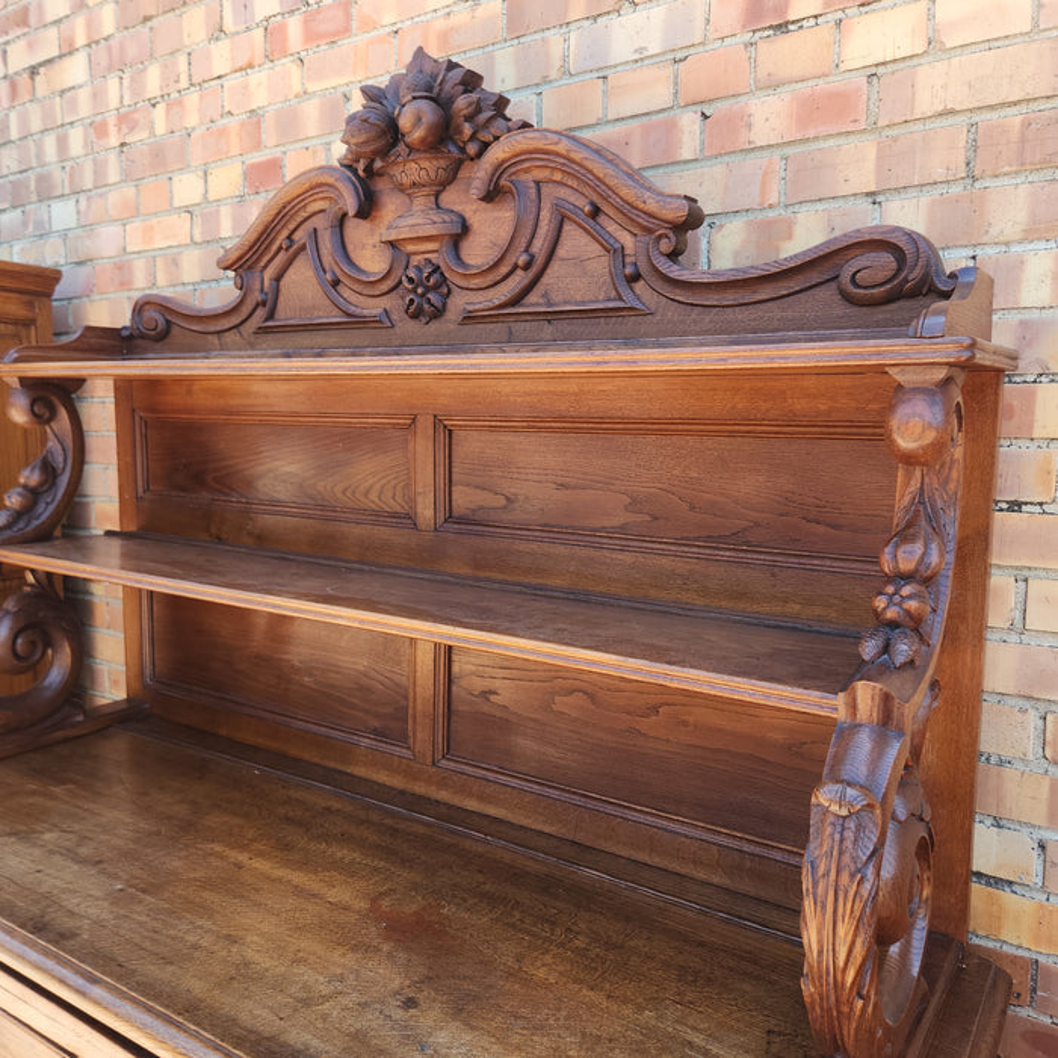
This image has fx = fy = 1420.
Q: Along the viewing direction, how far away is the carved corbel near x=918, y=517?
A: Roughly 125.6 centimetres from the viewpoint.
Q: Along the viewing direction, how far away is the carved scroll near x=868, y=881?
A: Roughly 118.3 centimetres from the viewpoint.
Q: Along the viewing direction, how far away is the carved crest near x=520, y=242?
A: Roughly 162.9 centimetres from the viewpoint.
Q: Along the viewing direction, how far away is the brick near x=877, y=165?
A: Roughly 150.5 centimetres from the viewpoint.
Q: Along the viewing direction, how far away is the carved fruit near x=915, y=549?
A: Roughly 124.3 centimetres from the viewpoint.
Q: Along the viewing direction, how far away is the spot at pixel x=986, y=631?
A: Roughly 145.8 centimetres from the viewpoint.
